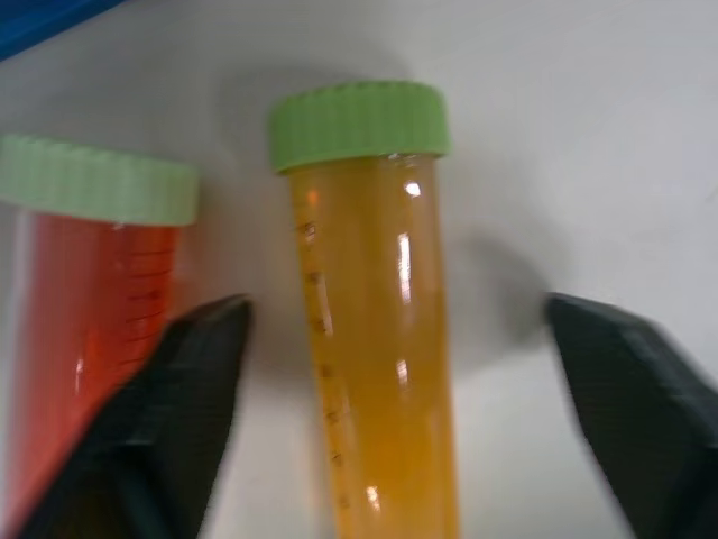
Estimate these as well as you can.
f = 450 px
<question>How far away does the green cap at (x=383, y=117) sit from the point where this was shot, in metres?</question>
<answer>0.081 metres</answer>
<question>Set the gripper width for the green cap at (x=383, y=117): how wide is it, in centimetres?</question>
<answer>1.3 centimetres</answer>
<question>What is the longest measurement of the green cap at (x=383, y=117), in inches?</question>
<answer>1.4 inches</answer>
